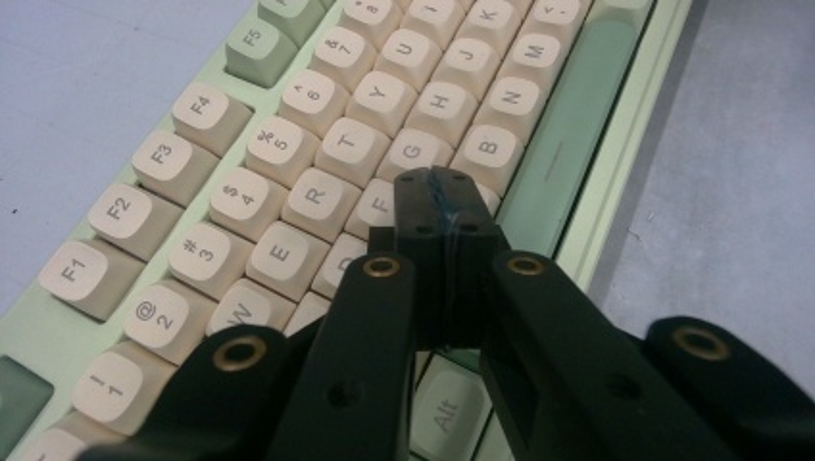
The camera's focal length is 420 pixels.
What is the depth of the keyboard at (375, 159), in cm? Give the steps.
True size ≈ 19.3 cm
Opposite edges: (40, 271), (667, 62)
Size in the image = √((667 − 40)² + (271 − 62)²) = 661 px
Distance from the camera = focal length × true size / size in the image = 420 × 19.3 / 661 = 12.3 cm
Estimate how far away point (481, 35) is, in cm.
13.5
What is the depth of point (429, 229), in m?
0.09
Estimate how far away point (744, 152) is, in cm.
13.9
